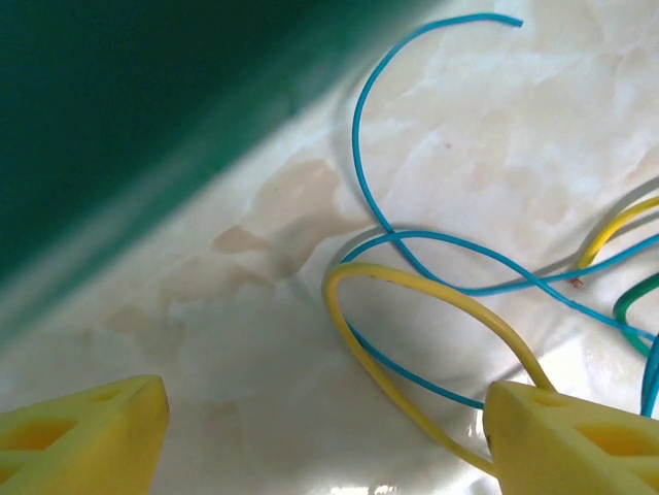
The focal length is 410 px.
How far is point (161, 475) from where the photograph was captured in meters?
0.108

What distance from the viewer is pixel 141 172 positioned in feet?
0.369

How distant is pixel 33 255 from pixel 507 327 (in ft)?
0.439

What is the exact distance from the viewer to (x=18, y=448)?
2.74 inches

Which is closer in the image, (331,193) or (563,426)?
(563,426)

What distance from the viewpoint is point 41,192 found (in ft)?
0.361

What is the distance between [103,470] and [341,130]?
98mm

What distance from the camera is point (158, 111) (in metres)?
0.114

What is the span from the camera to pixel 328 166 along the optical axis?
4.59 inches

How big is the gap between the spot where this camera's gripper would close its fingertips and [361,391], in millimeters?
23

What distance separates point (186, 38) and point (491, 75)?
0.091m

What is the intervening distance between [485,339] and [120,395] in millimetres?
95

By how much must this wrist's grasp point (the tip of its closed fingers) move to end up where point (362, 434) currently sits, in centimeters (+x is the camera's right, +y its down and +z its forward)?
(1.0, 1.7, 1.9)

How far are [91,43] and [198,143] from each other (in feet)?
0.137

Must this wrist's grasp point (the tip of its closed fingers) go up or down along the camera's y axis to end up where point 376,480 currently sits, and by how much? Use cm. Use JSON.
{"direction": "down", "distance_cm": 3.0}

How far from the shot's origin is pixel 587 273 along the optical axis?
0.120m

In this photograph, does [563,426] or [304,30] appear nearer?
[563,426]

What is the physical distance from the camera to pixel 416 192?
4.65 inches

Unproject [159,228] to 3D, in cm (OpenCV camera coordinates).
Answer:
(-4.5, -0.6, 11.2)

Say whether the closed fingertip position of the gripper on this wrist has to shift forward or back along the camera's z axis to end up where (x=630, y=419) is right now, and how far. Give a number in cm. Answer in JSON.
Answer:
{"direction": "back", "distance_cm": 2.2}

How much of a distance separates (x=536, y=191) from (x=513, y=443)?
0.074 m

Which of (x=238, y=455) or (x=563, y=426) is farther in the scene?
(x=238, y=455)

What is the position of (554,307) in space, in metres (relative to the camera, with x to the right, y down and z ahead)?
(0.069, 0.017, 0.119)

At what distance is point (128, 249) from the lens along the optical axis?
11.1 cm

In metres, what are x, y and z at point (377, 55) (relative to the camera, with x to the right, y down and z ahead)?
(0.016, -0.058, 0.120)
